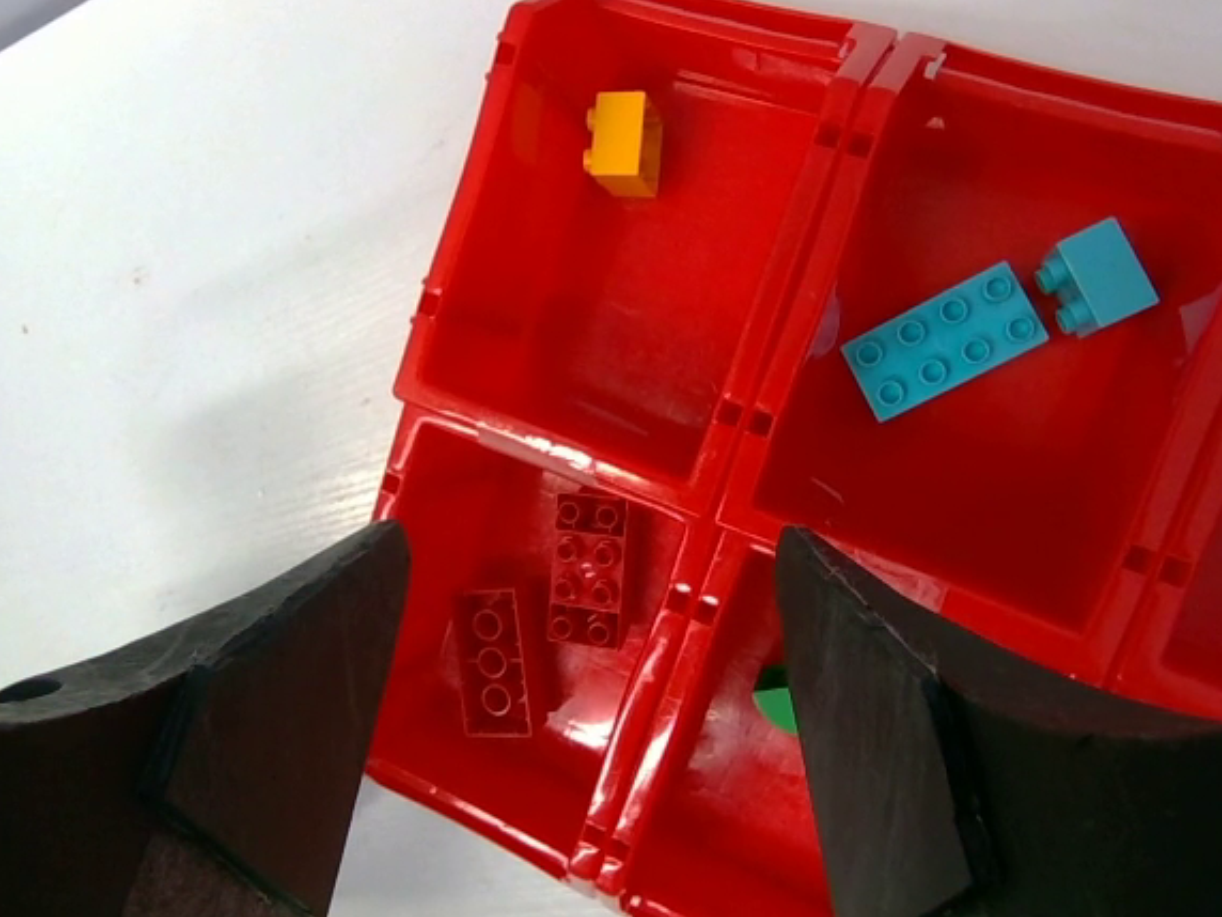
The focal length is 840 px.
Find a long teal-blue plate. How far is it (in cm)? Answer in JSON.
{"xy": [947, 338], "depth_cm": 29.5}
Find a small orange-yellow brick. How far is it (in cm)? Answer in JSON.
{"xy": [622, 140], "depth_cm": 31.4}
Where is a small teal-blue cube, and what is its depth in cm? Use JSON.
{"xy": [1092, 278], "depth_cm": 27.1}
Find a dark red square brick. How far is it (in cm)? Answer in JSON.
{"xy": [590, 567], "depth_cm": 34.4}
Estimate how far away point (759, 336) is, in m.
0.256
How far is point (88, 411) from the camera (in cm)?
43.6
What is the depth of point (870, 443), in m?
0.319
